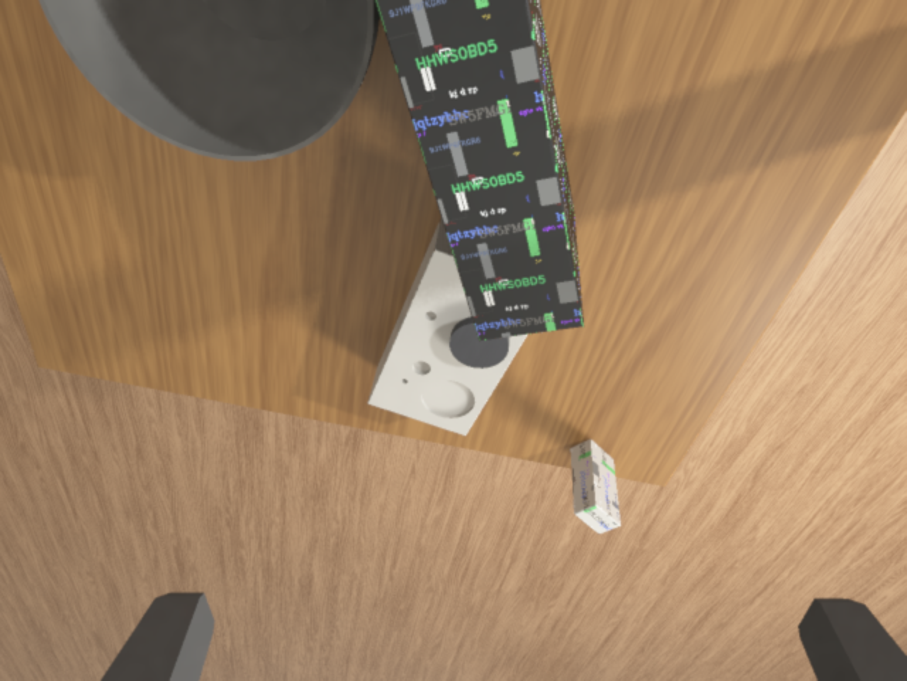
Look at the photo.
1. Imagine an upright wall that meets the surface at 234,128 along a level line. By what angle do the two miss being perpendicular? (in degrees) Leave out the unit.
78
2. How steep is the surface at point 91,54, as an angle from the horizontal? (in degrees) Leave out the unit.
87
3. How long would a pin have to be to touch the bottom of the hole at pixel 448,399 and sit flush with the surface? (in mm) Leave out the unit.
3
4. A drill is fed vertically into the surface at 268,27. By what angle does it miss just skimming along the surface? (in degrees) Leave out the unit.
90
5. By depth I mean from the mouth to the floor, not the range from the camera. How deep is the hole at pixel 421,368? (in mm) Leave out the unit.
4
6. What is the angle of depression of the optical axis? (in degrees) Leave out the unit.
49
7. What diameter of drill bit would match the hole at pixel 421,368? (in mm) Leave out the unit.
13
